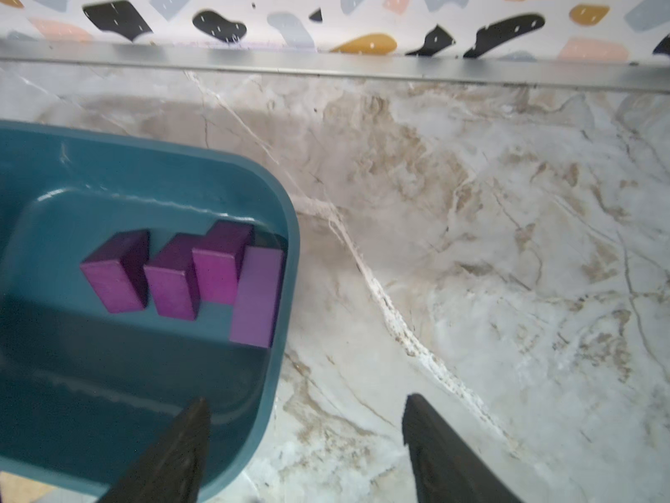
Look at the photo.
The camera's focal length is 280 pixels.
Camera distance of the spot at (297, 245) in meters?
about 0.147 m
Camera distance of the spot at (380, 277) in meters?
about 0.208 m
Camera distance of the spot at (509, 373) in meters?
about 0.199 m
